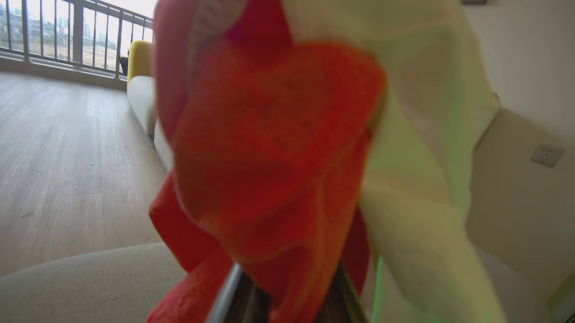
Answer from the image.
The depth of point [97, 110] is 179.6 cm.
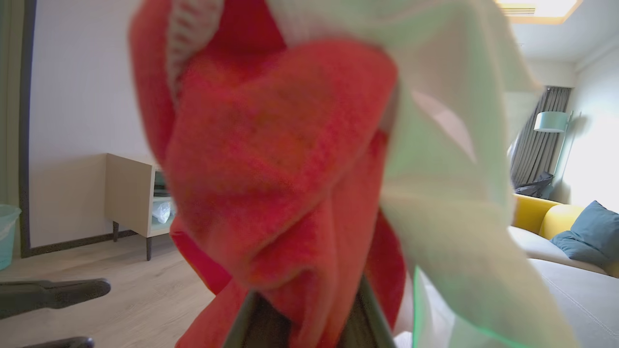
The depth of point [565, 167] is 236.3 cm.
